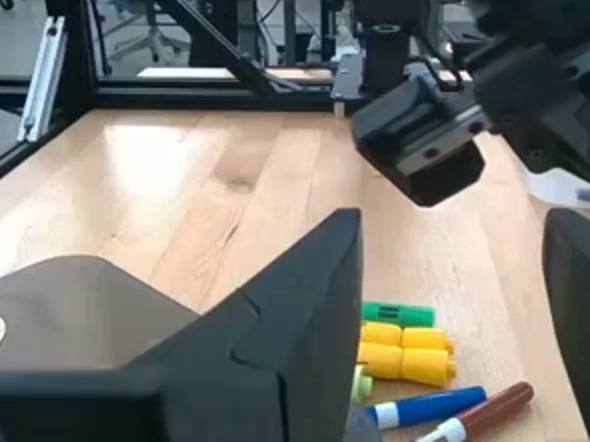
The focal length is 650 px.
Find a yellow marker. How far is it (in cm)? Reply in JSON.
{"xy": [395, 365], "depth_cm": 35.0}
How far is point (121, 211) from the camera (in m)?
0.567
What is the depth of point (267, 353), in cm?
6.3
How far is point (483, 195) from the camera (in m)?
0.581
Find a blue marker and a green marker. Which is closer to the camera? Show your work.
Blue marker: at (421, 409), depth ≈ 32.4 cm
Green marker: at (413, 317), depth ≈ 38.2 cm
Depths: 32.4 < 38.2
Answer: blue marker
